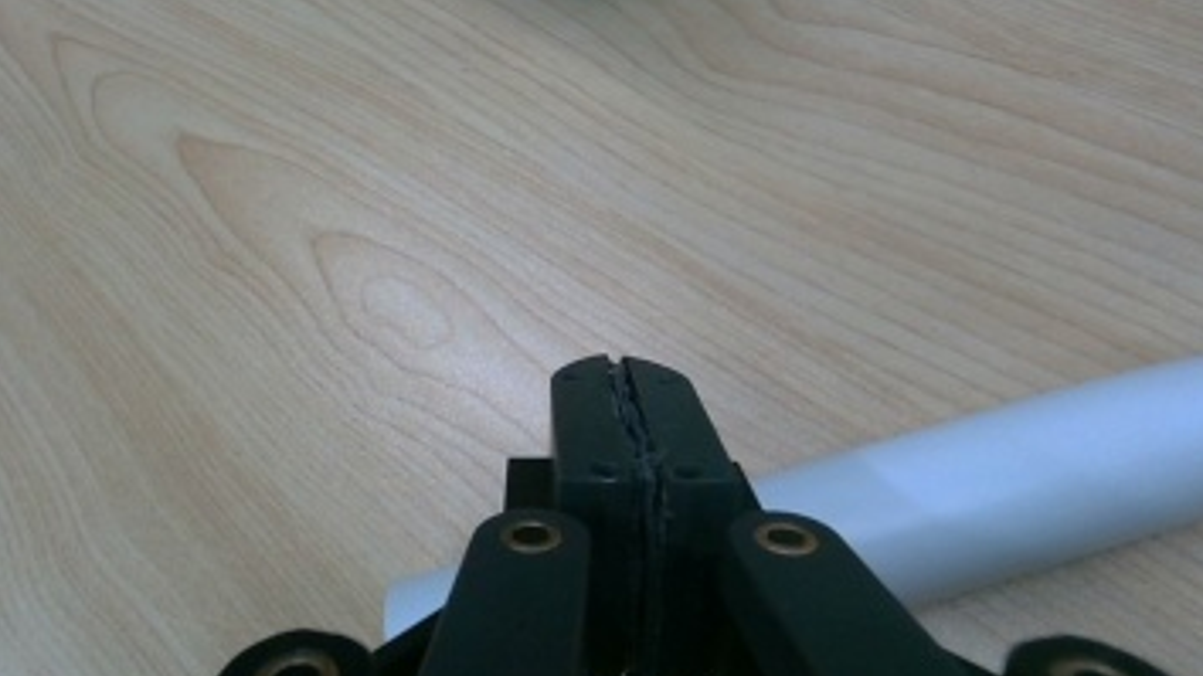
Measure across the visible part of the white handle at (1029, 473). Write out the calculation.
Real size ≈ 2.4 cm
Edges: (1010, 407), (1054, 560)
Apparent size = √((1054 - 1010)² + (560 - 407)²) = 159 px
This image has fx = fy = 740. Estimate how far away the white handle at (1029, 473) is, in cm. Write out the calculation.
Distance = focal length × real size / apparent size = 740 × 2.4 / 159 = 11.2 cm
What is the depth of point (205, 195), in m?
0.181
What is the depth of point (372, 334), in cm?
15.6
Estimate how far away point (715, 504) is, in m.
0.077
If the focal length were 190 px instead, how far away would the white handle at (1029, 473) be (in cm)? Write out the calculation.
Distance = focal length × real size / apparent size = 190 × 2.4 / 159 = 2.9 cm
